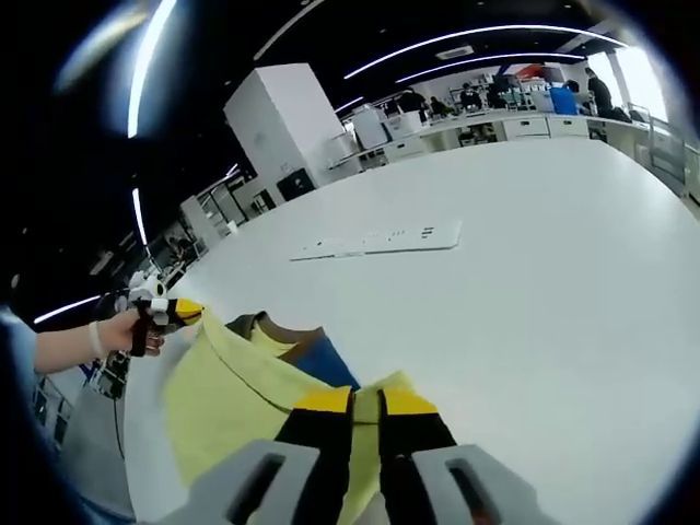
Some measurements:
Input: closest to cam between the point at x=375, y=236 and the white pillar located at x=287, y=125? Answer in a sentence.
Output: I'd say the point at x=375, y=236.
Input: closest to cam between the brown collar located at x=284, y=333 and the white table located at x=547, y=284? Answer in a sentence.
Output: I'd say the white table.
Input: closest to cam between the yellow garment located at x=235, y=399 and the flat white sheet located at x=377, y=240? Answer in a sentence.
Output: I'd say the yellow garment.
Input: closest to cam between the point at x=212, y=292 and the point at x=492, y=294? Answer in a sentence.
Output: I'd say the point at x=492, y=294.
